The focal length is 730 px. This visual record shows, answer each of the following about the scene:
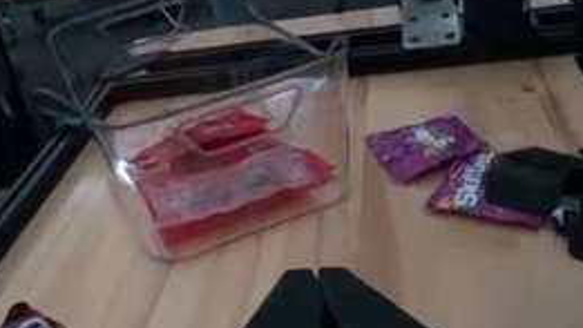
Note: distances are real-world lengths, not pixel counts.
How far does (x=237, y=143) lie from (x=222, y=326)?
125mm

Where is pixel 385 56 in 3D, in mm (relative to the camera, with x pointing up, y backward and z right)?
(96, -658, 82)

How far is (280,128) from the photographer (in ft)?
1.536

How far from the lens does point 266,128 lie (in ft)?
1.531

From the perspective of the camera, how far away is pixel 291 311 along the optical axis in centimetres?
8.8

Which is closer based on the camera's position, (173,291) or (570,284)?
(570,284)

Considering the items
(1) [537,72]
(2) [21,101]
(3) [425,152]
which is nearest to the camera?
(3) [425,152]

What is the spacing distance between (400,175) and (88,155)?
10.75 inches

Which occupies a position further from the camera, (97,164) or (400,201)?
(97,164)

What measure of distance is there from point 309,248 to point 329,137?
79 mm

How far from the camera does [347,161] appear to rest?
0.507m

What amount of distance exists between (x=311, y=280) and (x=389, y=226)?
0.360 m

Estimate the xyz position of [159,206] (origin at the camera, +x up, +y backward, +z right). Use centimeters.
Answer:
(-2.7, -45.9, -8.5)

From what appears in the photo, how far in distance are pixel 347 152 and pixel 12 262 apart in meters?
0.244

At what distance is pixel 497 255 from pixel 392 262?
5.8cm

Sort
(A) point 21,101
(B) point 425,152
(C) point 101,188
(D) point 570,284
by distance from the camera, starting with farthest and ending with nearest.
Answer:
(A) point 21,101 → (C) point 101,188 → (B) point 425,152 → (D) point 570,284

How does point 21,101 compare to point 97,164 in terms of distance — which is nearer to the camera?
point 97,164

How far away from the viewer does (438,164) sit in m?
0.500

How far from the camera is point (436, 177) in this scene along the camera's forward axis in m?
0.497

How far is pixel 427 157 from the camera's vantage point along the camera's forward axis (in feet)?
1.675

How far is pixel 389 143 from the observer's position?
0.542m

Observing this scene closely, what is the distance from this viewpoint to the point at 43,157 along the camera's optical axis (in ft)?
1.950

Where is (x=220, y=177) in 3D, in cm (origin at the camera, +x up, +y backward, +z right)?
(-0.9, -46.6, -4.7)
